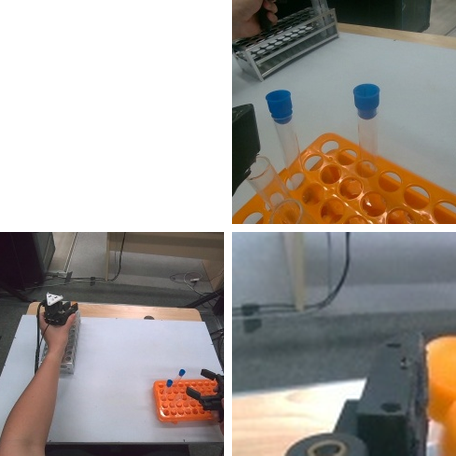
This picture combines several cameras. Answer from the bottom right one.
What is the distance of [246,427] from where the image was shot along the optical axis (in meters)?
0.30

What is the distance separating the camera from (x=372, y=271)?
178.4 cm

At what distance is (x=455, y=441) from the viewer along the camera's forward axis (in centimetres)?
9.2

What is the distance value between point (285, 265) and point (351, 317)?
385 mm

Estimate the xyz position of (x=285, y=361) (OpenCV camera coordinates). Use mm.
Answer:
(-149, 47, 1382)

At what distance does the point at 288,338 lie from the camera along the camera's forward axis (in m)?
1.46

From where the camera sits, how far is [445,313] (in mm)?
1585

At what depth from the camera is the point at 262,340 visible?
145.2cm

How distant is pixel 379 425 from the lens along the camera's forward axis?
0.245 feet

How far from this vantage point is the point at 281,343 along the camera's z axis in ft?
4.73

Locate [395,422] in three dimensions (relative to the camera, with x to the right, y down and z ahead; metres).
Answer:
(0.008, 0.012, 0.074)

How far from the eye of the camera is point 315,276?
168.6 cm

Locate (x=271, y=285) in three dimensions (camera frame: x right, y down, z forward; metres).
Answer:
(-0.223, -0.188, 1.687)
